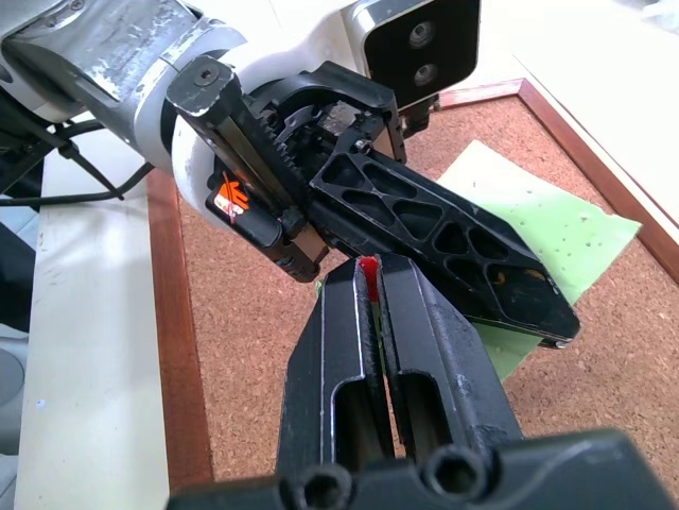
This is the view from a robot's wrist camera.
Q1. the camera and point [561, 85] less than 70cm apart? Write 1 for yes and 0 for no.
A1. 1

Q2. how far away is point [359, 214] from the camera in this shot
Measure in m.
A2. About 0.111m from the camera.

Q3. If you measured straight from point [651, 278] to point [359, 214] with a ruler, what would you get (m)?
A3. Just about 0.223m.

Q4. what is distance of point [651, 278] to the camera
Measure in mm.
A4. Point [651, 278] sits about 242mm away.

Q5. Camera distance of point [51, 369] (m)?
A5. That's 0.209m.

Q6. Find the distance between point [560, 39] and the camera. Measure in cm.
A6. About 39.6cm from the camera.

